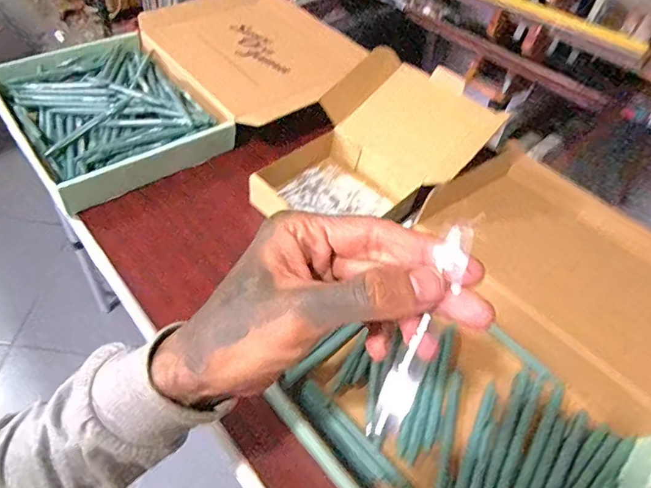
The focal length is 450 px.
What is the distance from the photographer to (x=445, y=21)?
88.5 centimetres

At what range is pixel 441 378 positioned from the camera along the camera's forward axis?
19.03 inches

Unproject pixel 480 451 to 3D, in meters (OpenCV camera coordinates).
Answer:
(0.140, 0.189, 0.450)

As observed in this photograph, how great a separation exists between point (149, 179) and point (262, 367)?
46.7 cm

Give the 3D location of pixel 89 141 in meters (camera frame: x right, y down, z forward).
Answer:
(-0.326, -0.142, 0.585)

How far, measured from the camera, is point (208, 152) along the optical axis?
24.65 inches

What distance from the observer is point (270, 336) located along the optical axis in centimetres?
19.5

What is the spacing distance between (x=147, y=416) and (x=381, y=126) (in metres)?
0.511

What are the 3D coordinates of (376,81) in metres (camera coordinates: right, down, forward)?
(0.072, -0.239, 0.656)

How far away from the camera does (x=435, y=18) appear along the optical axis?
0.890 metres

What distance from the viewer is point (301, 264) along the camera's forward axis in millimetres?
217

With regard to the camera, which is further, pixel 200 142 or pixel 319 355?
pixel 200 142

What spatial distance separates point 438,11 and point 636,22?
1.060ft

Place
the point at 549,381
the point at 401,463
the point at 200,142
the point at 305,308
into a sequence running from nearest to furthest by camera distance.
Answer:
the point at 305,308 → the point at 401,463 → the point at 549,381 → the point at 200,142

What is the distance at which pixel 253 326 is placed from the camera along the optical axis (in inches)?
7.76

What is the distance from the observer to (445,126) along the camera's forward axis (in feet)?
2.062

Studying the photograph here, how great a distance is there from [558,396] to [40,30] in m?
2.222

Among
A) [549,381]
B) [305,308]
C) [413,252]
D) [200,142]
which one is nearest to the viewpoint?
[305,308]

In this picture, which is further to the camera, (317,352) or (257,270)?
(317,352)

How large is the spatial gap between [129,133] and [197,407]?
487mm

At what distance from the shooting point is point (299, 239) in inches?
8.63

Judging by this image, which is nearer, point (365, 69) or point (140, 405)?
point (140, 405)

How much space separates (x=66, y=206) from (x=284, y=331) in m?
0.446
